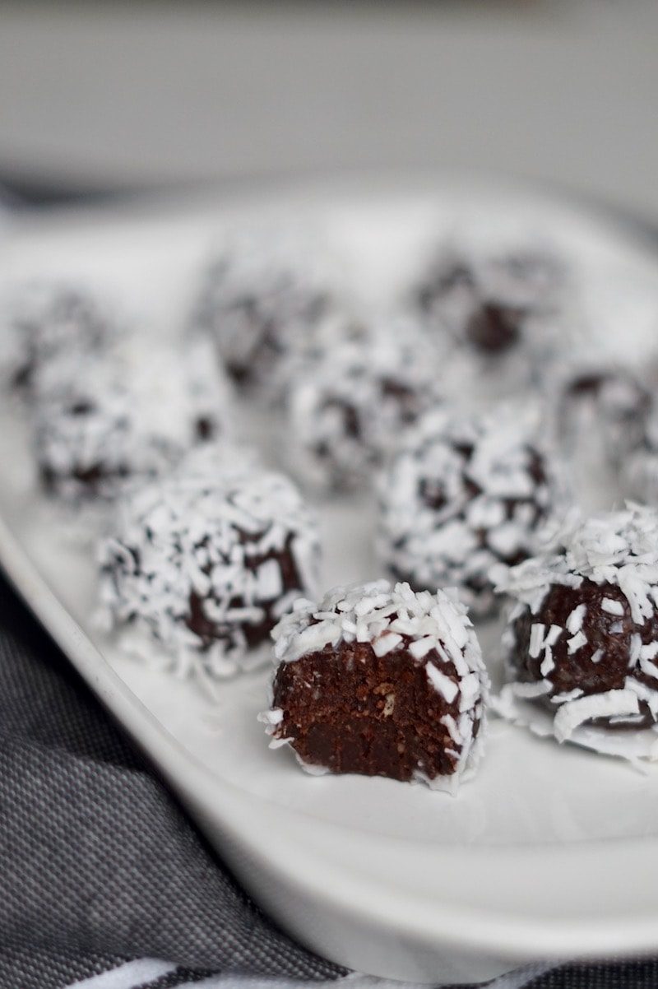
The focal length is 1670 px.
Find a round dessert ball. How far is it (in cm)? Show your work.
Position in the image: (206, 566)
Endpoints: (119, 629), (301, 500)
Apparent span = √((301 - 119)² + (629 - 500)²) = 223 px
Actual span ≈ 3.1 cm
Distance = focal length · actual span / apparent span = 1670 · 3.1 / 223 = 23.2 cm
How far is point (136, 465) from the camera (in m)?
0.262
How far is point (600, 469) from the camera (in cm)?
28.2
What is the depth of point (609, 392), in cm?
27.8
